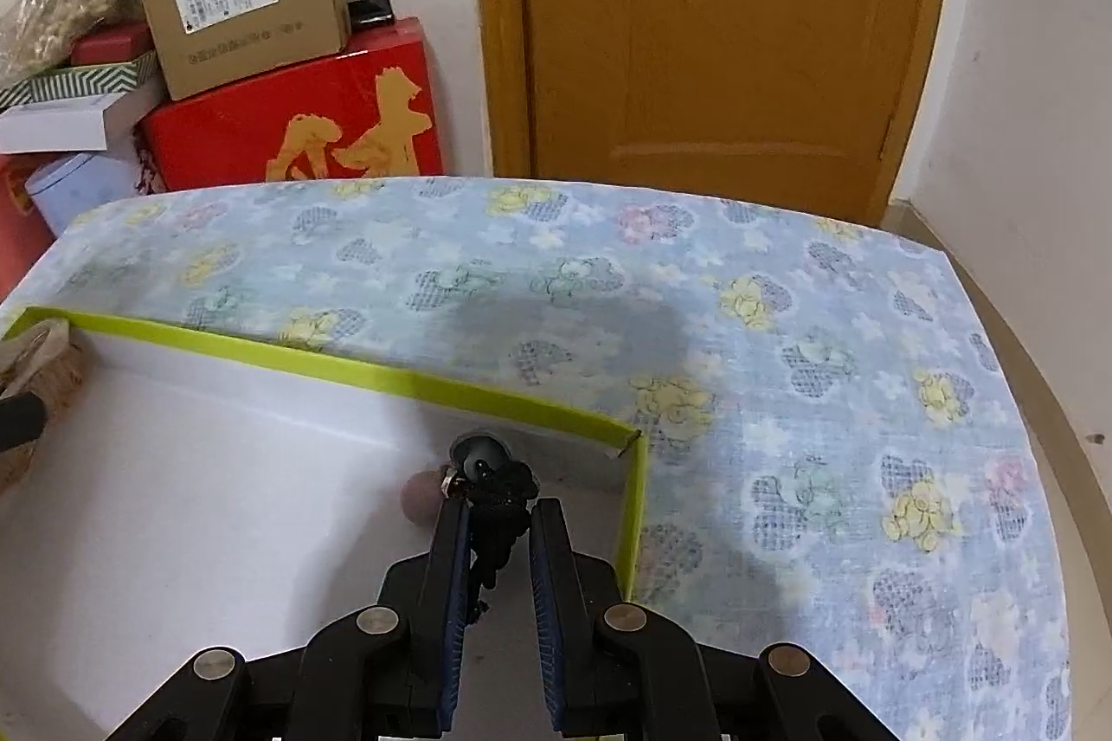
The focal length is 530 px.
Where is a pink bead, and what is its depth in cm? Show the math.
Location: (419, 494)
Edges: (421, 472), (421, 527)
Span in the image = 527 - 472 = 55 px
Real span ~ 1.5 cm
Distance = focal length * real span / span in the image = 530 * 1.5 / 55 = 14.5 cm
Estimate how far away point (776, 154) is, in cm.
86.1
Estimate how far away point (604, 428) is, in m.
0.125
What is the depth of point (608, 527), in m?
0.132
